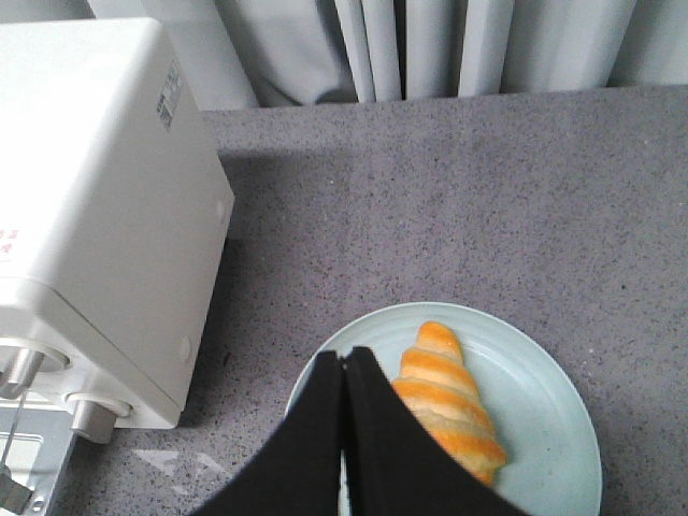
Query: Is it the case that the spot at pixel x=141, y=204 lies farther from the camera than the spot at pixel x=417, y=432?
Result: yes
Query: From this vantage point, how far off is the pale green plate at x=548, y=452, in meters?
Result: 0.346
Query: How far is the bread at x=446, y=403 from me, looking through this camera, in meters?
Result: 0.327
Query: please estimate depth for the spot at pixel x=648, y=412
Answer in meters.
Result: 0.359
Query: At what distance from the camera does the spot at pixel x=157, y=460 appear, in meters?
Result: 0.371
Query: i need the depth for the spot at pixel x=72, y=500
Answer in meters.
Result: 0.362
